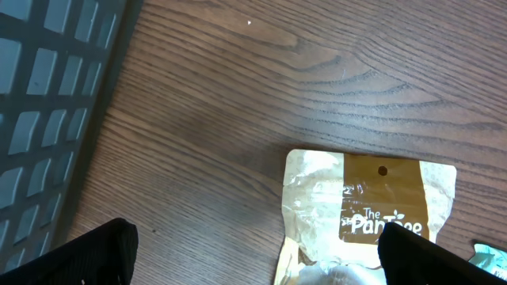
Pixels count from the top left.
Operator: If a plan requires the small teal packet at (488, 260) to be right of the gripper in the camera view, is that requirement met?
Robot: yes
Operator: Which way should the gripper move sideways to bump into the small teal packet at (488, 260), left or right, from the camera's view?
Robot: right
